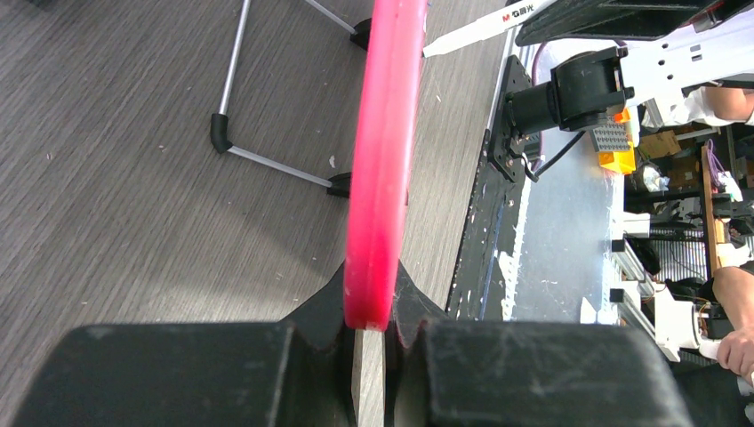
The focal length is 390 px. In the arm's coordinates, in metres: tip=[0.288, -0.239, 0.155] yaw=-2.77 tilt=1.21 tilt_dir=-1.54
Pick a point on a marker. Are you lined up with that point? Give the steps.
Marker: pixel (493, 24)
Where the gripper would land if lowered vertically: (229, 276)
Gap right in the image ≈ 0.051 m
Gap up in the image ≈ 0.115 m
Image right, in the arm's axes = (cos(yaw), sin(yaw)) = (cos(-2.77), sin(-2.77)) = (-0.932, -0.363)
Image up, in the arm's axes = (-sin(yaw), cos(yaw)) = (0.363, -0.932)
Move = gap right × image right + gap up × image up = 0.051 × (-0.932, -0.363) + 0.115 × (0.363, -0.932) = (-0.006, -0.126) m
Target = tip + move = (0.288, -0.239) + (-0.006, -0.126) = (0.282, -0.365) m
Length of the move = √((-0.006)² + (-0.126)²) = 0.126 m
Lined up (within 0.02 m)? 0.126 ≥ 0.02, so no
